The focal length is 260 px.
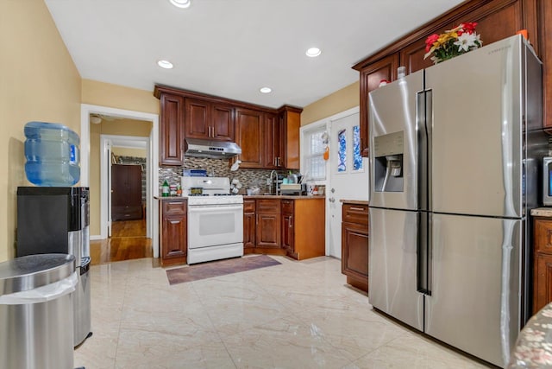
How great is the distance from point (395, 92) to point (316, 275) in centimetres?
210

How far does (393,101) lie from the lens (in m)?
1.92

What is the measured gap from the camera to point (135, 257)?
3.75m

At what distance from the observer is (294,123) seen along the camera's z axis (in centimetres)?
446

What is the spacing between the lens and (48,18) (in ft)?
6.90

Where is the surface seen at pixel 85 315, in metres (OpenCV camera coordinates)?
(-1.27, 0.88, 1.73)

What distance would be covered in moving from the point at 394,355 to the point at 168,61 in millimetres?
3359

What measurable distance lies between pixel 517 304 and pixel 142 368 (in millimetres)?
2054

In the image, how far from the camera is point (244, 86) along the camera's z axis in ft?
11.9

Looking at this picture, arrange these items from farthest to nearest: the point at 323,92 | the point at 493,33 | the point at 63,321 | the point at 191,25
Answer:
the point at 323,92 → the point at 191,25 → the point at 493,33 → the point at 63,321

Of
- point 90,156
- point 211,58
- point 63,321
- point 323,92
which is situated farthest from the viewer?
point 90,156

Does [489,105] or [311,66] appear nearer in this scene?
[489,105]

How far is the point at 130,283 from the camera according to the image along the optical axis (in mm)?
2766

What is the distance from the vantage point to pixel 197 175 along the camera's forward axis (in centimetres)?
393

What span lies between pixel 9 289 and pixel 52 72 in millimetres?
2037

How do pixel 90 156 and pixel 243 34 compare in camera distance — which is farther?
pixel 90 156

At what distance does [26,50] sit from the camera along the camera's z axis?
5.65ft

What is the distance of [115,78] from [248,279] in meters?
3.01

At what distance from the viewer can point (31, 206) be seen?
149 cm

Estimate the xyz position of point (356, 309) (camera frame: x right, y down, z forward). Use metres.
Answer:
(0.67, 1.04, 2.16)

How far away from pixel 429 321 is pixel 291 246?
215cm

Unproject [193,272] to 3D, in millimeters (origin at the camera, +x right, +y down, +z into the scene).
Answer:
(-983, 1050, 3094)

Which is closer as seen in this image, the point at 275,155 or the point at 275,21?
the point at 275,21
